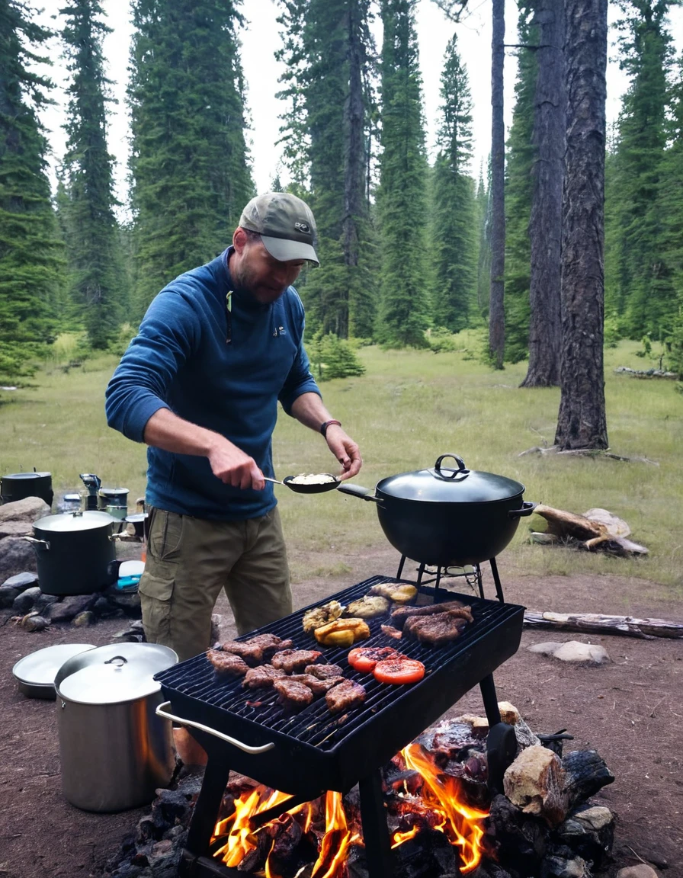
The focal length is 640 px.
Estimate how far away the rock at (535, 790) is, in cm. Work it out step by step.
Opposite edges: (551, 750), (551, 826)
Physical size ≈ 27.6 cm
Apparent size = 826 - 750 = 76 px
Depth = focal length · physical size / apparent size = 640 · 27.6 / 76 = 232.4 cm
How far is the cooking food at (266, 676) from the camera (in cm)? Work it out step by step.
Opposite edges: (242, 684), (285, 673)
Physical size ≈ 13.8 cm
Apparent size = √((285 - 242)² + (684 - 673)²) = 44 px
Depth = focal length · physical size / apparent size = 640 · 13.8 / 44 = 200.7 cm
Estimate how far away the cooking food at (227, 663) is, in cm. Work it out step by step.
Opposite edges: (207, 659), (248, 667)
Physical size ≈ 13.5 cm
Apparent size = √((248 - 207)² + (667 - 659)²) = 42 px
Depth = focal length · physical size / apparent size = 640 · 13.5 / 42 = 205.7 cm
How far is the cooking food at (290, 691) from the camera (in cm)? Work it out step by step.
Opposite edges: (277, 693), (312, 693)
Physical size ≈ 10.4 cm
Apparent size = 312 - 277 = 35 px
Depth = focal length · physical size / apparent size = 640 · 10.4 / 35 = 190.2 cm
